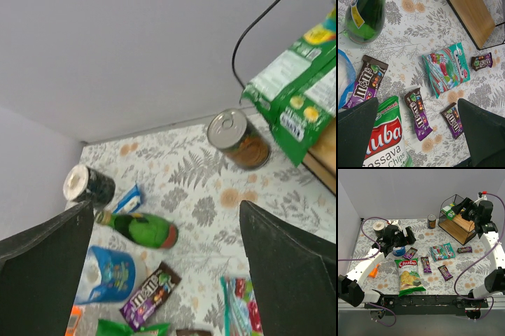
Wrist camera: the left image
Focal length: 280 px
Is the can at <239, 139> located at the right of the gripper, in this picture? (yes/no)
yes
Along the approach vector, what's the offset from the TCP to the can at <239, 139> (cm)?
23.9
